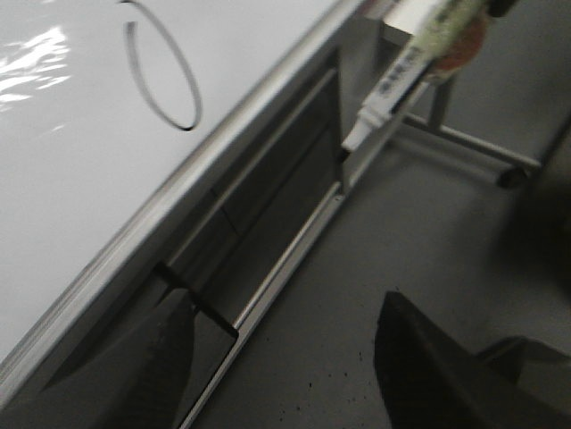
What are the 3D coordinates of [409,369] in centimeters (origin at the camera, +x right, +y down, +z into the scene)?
(2.5, 3.5, 9.1)

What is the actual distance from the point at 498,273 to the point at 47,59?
104.1 cm

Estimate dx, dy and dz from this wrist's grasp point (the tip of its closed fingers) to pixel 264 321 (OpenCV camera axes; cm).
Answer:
(-5.2, 26.9, 95.3)

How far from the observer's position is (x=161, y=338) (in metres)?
0.085

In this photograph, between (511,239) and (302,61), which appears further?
(511,239)

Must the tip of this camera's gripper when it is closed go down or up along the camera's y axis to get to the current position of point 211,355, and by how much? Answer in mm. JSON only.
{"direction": "down", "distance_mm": 176}

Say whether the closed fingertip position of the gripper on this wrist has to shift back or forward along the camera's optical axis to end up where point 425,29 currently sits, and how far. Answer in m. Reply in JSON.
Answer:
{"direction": "forward", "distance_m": 0.071}

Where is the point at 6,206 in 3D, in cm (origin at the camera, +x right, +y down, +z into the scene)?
(-16.4, 0.5, 26.1)

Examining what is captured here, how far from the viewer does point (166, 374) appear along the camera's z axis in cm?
9.0

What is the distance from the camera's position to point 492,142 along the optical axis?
121.1 cm

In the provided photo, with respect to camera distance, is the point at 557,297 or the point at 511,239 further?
the point at 511,239

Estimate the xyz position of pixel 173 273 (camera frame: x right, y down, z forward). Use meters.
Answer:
(-0.108, 0.074, 0.424)

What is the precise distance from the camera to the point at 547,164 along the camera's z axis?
3.845 ft

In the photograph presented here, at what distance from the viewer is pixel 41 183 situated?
0.890ft

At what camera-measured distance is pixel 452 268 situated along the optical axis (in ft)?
3.505

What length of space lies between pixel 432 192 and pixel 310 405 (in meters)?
0.617

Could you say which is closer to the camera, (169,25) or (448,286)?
(169,25)

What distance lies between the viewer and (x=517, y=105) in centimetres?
126.0

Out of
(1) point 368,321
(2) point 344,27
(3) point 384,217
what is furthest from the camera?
(3) point 384,217

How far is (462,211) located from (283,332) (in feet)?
1.814

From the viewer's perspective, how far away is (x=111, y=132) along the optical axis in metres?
0.294

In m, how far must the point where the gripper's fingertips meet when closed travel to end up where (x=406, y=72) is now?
0.126

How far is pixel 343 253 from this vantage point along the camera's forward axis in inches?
44.56

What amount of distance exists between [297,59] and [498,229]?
35.83 inches

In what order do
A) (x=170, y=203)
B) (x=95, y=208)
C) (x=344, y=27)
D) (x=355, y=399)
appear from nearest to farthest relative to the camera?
(x=95, y=208), (x=170, y=203), (x=344, y=27), (x=355, y=399)

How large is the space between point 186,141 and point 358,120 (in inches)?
6.56

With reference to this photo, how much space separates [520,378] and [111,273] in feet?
2.487
